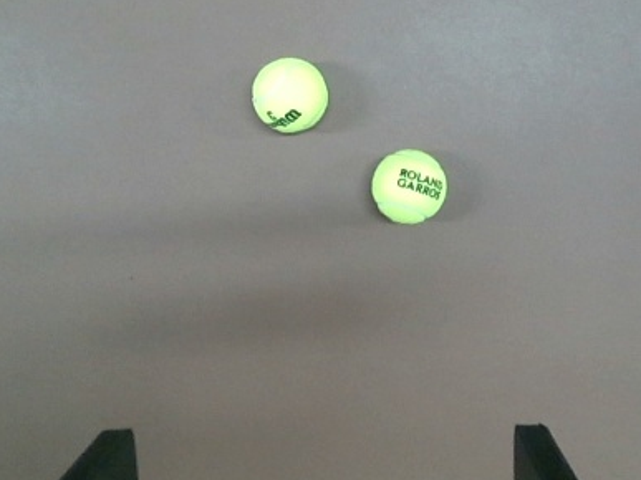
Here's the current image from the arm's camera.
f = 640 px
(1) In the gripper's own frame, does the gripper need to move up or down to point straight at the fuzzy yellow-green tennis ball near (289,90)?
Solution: up
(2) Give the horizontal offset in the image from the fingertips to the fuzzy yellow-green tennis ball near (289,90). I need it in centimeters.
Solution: left 5.5
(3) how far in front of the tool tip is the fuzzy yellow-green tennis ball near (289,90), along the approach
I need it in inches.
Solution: 16.4
